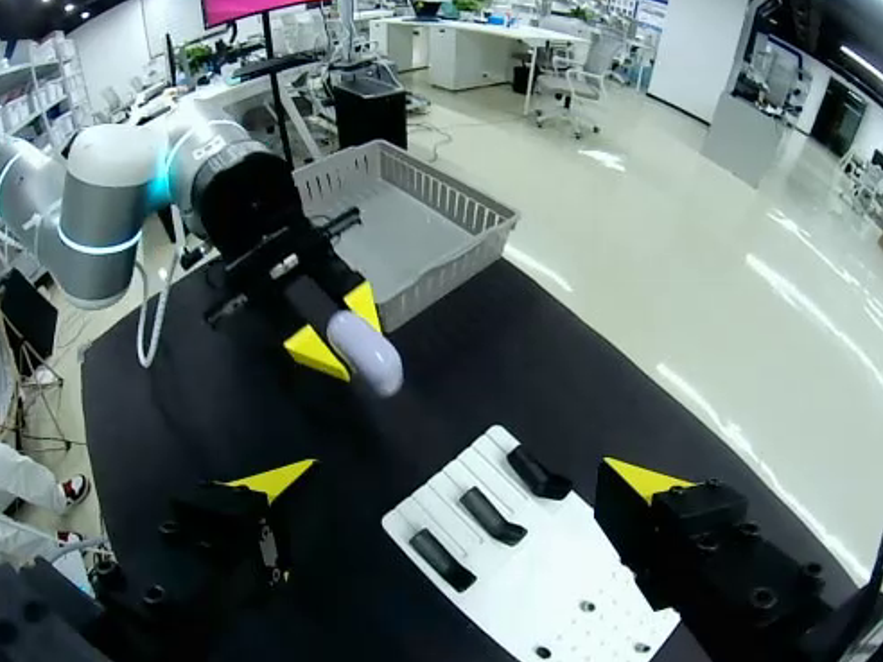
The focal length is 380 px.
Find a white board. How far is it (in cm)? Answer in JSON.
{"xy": [542, 585], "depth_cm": 28.5}
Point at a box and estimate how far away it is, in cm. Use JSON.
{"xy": [404, 237], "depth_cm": 56.1}
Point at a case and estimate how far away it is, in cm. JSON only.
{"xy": [363, 354], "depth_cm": 19.5}
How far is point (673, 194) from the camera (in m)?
2.308
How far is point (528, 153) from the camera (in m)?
2.423
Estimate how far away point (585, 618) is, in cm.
26.5
